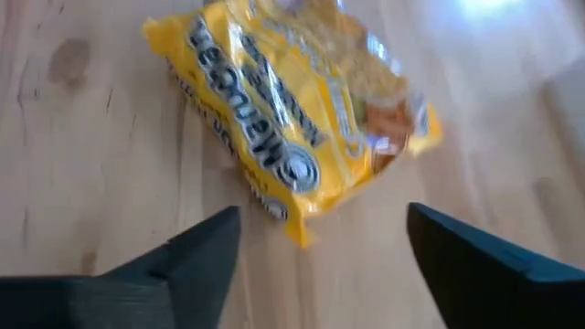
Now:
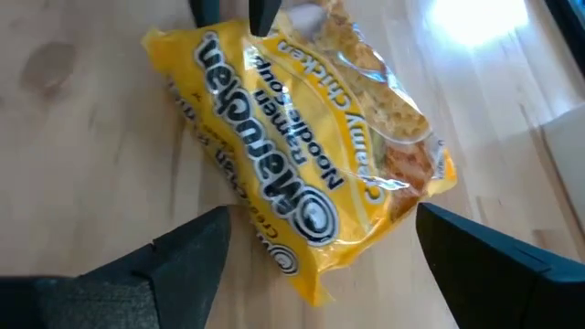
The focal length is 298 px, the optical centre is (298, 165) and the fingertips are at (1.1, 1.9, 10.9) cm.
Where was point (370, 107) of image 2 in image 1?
[350, 72]
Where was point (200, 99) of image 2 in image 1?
[195, 76]
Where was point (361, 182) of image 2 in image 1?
[341, 140]
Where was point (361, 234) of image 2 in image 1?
[342, 184]
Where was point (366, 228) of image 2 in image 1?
[347, 179]
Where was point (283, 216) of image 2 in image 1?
[269, 170]
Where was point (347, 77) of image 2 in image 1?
[328, 46]
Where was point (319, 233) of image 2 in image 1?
[302, 184]
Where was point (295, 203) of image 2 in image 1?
[279, 159]
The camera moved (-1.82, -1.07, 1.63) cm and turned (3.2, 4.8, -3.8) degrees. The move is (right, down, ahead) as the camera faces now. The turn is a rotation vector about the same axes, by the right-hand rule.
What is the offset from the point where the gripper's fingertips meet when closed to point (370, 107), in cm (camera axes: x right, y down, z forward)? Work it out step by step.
In image 1: (350, 72)
Lens distortion: small
Without the rotation = (350, 72) rotated by (-3.2, -4.8, 3.8) degrees = (329, 94)
Disparity in x = 329 − 370 = -41 px
Pixels from centre = 329 − 298 = 31 px
Depth = (focal length × move right − pixels from centre × move ahead) / disparity = (298 × (-1.82) − 31 × 1.63) / (-41) = (-542.36 − 50.53) / (-41) = -592.89 / (-41) = 14.5 cm
Right of the camera = (x − centre x) × depth / focal length = (370 − 298) × 14.5 / 298 = 3.5 cm
Down from the camera = (y − centre y) × depth / focal length = (107 − 165) × 14.5 / 298 = -2.8 cm
Offset = (right, down, depth) − fingertips = (3.5, -2.8, 14.5) − (1.1, 1.9, 10.9) = (2.4, -4.7, 3.6) cm
Between the fingers? no
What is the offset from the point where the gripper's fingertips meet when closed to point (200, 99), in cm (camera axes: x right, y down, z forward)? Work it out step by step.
In image 1: (195, 76)
Lens distortion: small
Without the rotation = (195, 76) rotated by (-3.2, -4.8, 3.8) degrees = (174, 84)
Disparity in x = 174 − 200 = -26 px
Pixels from centre = 174 − 298 = -124 px
Depth = (focal length × move right − pixels from centre × move ahead) / disparity = (298 × (-1.82) − (-124) × 1.63) / (-26) = (-542.36 − (-202.12)) / (-26) = -340.24 / (-26) = 13.1 cm
Right of the camera = (x − centre x) × depth / focal length = (200 − 298) × 13.1 / 298 = -4.3 cm
Down from the camera = (y − centre y) × depth / focal length = (99 − 165) × 13.1 / 298 = -2.9 cm
Offset = (right, down, depth) − fingertips = (-4.3, -2.9, 13.1) − (1.1, 1.9, 10.9) = (-5.4, -4.8, 2.2) cm
Between the fingers? no
